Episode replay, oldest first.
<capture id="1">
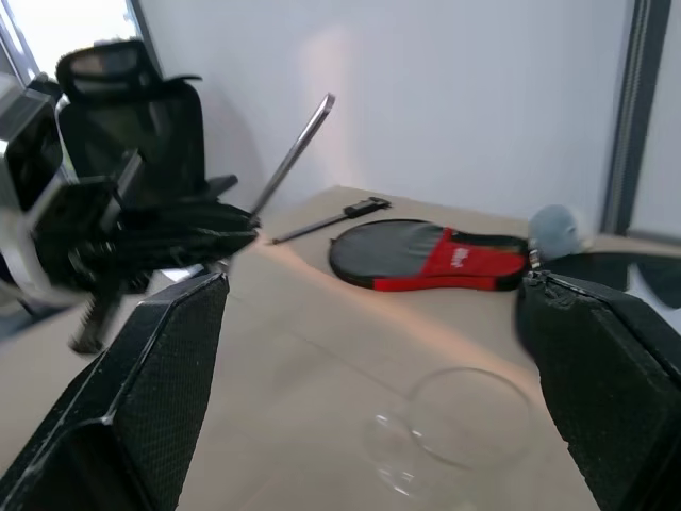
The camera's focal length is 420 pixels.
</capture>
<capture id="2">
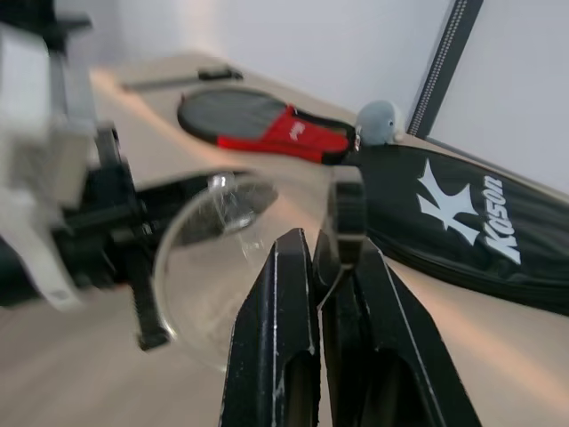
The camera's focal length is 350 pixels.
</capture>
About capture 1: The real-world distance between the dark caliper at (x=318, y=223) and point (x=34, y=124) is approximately 590 millimetres.
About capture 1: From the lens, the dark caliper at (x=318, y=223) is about 764 millimetres away.
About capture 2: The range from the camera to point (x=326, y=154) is 474 millimetres.
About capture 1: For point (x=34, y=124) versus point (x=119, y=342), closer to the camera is point (x=119, y=342).
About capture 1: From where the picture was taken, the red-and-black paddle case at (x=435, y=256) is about 560 millimetres away.
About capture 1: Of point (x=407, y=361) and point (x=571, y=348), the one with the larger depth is point (x=407, y=361).
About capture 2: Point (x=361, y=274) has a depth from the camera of 71 millimetres.
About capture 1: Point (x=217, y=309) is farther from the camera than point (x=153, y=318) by 22 millimetres.
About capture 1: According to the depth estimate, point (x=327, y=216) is 792 millimetres from the camera.
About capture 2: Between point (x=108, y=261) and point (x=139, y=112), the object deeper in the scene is point (x=139, y=112).
